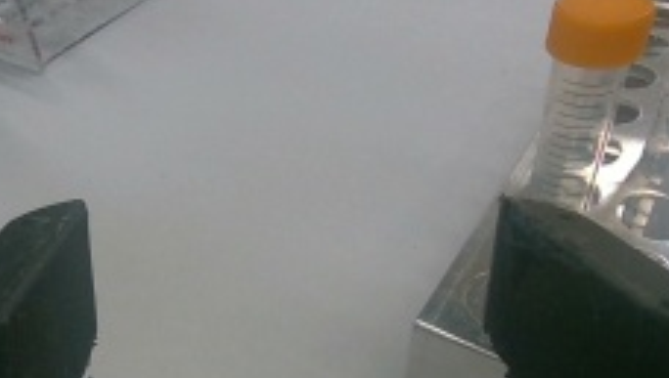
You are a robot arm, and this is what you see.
What's the range from the camera to the point at (620, 209)? Answer in centimetres. -> 18.4 centimeters
What's the range from the camera to the point at (203, 109)? Answer in centimetres. -> 35.4 centimeters
What's the range from the camera to the point at (641, 247)? Answer in centimetres. -> 17.2 centimeters
What's the range from the camera to the point at (614, 10)? Answer in centimetres. -> 15.3 centimeters
